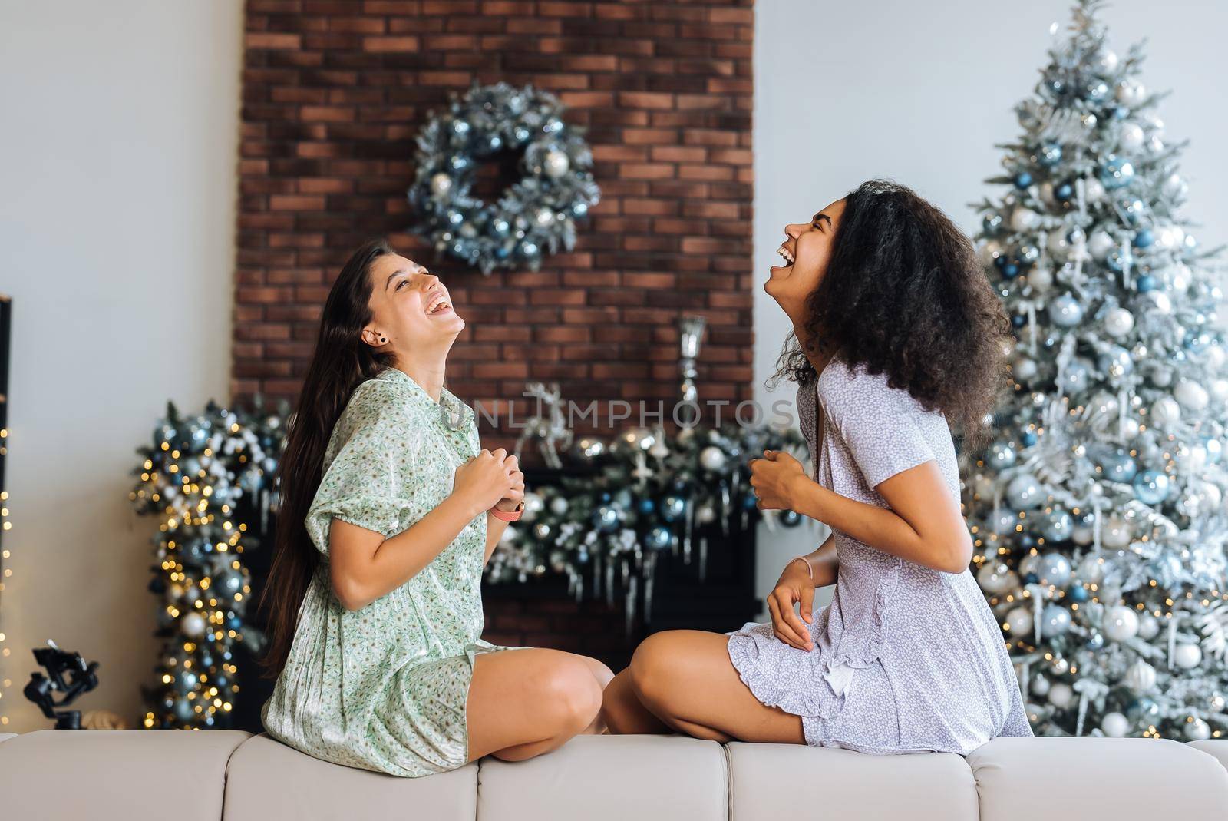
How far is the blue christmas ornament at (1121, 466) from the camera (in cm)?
317.2
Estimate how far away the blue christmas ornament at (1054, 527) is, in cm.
314.6
